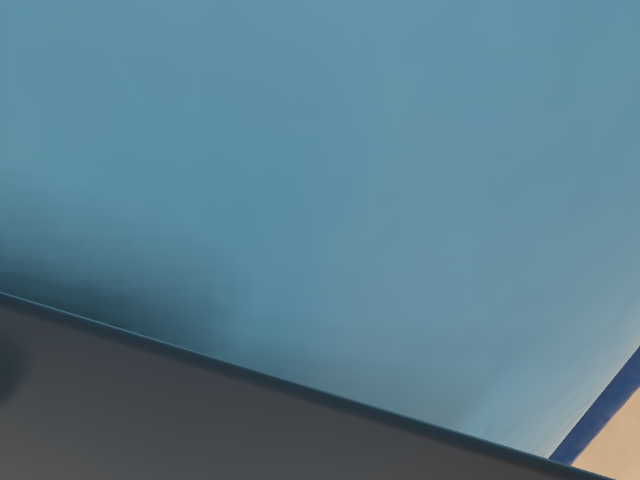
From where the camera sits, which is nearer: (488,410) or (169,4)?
(169,4)

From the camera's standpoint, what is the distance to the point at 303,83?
0.654 feet

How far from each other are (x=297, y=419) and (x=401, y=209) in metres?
0.106

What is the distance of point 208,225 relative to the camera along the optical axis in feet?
0.751

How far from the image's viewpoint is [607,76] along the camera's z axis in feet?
0.798

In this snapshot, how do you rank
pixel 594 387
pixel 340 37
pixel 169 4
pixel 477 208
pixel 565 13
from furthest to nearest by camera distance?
pixel 594 387, pixel 477 208, pixel 565 13, pixel 340 37, pixel 169 4

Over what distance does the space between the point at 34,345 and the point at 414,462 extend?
134 mm

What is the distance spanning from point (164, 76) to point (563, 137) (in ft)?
0.583

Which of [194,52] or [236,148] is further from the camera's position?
[236,148]

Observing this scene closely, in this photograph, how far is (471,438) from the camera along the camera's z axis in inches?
7.84

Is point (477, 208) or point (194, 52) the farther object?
point (477, 208)

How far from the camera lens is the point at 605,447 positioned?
1.311 m

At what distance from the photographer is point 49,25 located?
16.9cm

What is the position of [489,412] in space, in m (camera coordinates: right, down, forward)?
(0.132, 0.134, 0.441)

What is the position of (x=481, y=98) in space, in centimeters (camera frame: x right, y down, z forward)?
(6.4, -5.6, 22.5)

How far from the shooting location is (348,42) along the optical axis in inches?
7.63

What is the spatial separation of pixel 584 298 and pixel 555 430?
1.000 feet

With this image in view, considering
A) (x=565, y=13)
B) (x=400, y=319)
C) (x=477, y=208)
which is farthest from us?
(x=400, y=319)

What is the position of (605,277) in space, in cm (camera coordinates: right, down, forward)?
(18.9, 2.5, 37.6)

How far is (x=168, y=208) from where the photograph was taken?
219mm

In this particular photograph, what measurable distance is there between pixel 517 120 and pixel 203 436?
0.575 feet

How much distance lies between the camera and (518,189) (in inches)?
10.66

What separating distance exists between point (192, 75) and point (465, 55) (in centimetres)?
9.9
